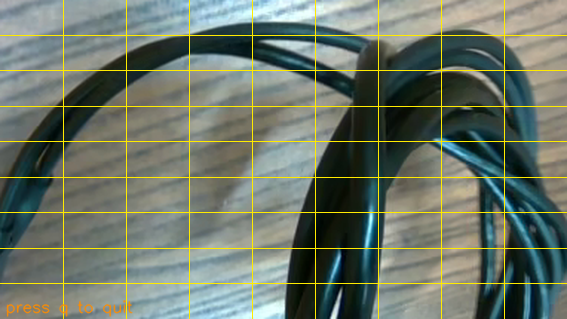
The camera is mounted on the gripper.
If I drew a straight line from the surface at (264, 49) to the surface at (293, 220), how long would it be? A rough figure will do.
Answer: roughly 67 millimeters
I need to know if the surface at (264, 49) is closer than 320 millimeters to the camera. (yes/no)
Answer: Yes.
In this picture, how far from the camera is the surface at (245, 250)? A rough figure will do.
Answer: Approximately 191 millimeters.
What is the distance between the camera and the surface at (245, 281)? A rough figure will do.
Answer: Roughly 192 millimeters.
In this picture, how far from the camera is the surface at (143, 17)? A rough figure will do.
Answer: Maybe 172 millimeters.
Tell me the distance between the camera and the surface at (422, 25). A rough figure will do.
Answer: I'd estimate 194 millimeters.
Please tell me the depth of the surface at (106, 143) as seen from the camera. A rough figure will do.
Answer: Looks like 175 millimeters.
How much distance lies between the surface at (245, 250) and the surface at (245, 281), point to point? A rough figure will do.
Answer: approx 13 millimeters
